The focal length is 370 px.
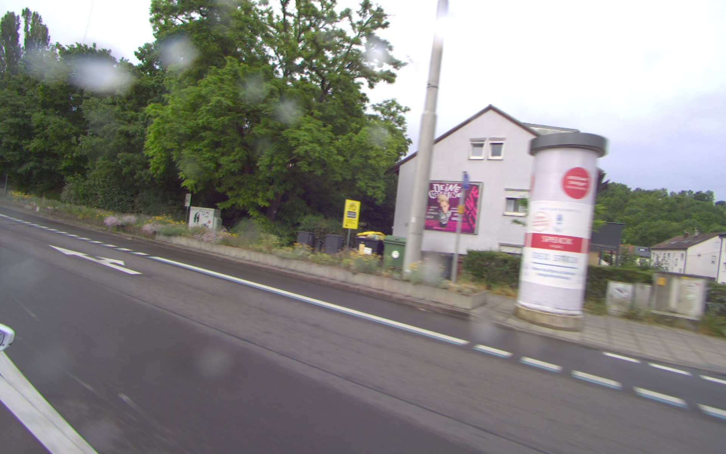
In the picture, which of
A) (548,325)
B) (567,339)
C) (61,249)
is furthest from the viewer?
(61,249)

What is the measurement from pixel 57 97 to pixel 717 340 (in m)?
39.9

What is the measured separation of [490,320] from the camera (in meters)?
8.18

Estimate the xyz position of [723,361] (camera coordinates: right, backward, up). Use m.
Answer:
(7.07, -7.35, -2.36)

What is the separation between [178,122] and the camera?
17728 millimetres

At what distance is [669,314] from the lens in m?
10.3

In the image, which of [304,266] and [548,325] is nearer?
[548,325]

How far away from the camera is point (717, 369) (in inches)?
267

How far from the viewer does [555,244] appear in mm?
8347

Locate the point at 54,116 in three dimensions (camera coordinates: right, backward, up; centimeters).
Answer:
(-2390, -2878, 893)

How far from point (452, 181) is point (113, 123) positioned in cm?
2096

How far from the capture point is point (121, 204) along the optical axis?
1006 inches

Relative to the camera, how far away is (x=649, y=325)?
1003 centimetres

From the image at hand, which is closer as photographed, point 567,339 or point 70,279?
point 70,279

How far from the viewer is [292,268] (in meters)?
11.8

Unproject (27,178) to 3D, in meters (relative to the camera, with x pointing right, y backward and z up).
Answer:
(-30.32, -33.52, 5.05)

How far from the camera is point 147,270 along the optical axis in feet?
29.4

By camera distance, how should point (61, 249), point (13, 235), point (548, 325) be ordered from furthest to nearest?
point (13, 235)
point (61, 249)
point (548, 325)

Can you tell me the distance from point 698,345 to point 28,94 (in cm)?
4091

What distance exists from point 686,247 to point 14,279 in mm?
86566

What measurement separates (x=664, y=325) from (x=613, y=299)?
1.30 metres

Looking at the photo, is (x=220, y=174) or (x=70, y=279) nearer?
(x=70, y=279)

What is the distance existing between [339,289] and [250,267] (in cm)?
363
